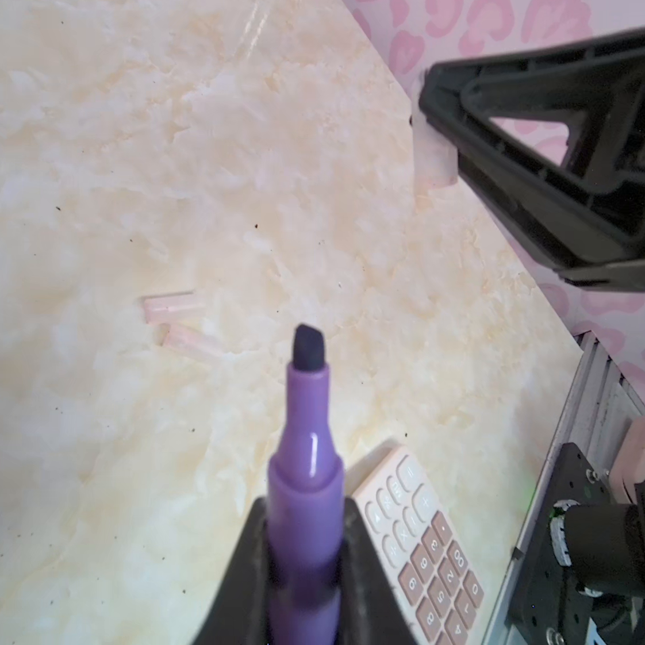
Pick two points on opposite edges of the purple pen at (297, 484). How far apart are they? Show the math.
Real span ≈ 1.3 cm
Edges: (268, 484), (343, 484)
Span in pixels = 343 - 268 = 75 px
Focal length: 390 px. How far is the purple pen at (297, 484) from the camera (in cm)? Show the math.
Depth = focal length × real span / span in pixels = 390 × 1.3 / 75 = 6.8 cm
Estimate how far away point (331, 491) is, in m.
0.07
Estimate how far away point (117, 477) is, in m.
0.20
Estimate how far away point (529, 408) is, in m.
0.41
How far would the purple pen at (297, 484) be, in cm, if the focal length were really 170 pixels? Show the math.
Depth = focal length × real span / span in pixels = 170 × 1.3 / 75 = 2.9 cm
